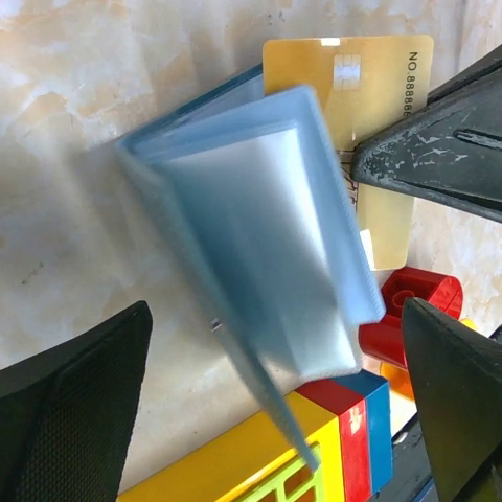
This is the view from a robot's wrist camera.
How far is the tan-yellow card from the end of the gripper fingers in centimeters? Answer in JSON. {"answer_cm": 8.1}
